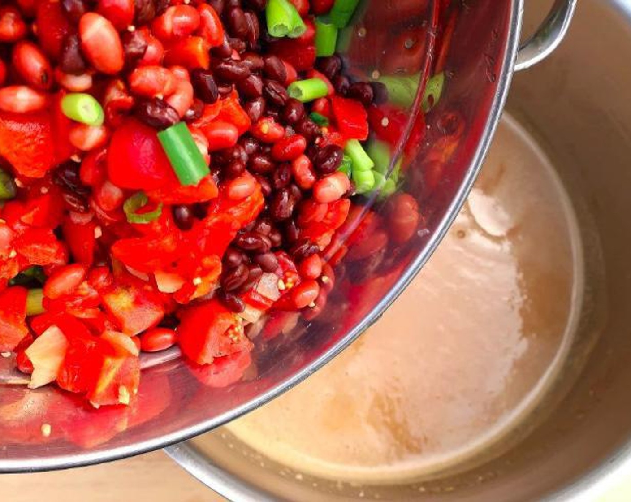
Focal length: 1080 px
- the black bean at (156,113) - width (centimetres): 0.8
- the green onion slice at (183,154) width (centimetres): 0.8
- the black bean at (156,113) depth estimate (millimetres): 283
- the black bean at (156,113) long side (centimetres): 1.2
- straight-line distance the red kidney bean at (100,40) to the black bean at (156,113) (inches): 0.9
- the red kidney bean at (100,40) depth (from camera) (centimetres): 27.8
